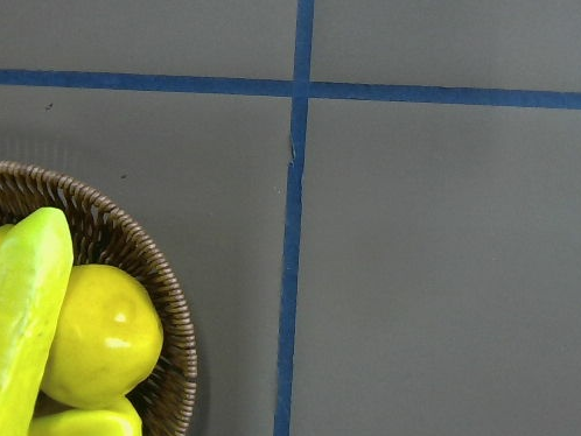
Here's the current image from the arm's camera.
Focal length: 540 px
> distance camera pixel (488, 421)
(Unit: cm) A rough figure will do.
34
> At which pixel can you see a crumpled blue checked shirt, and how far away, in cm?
No crumpled blue checked shirt in view
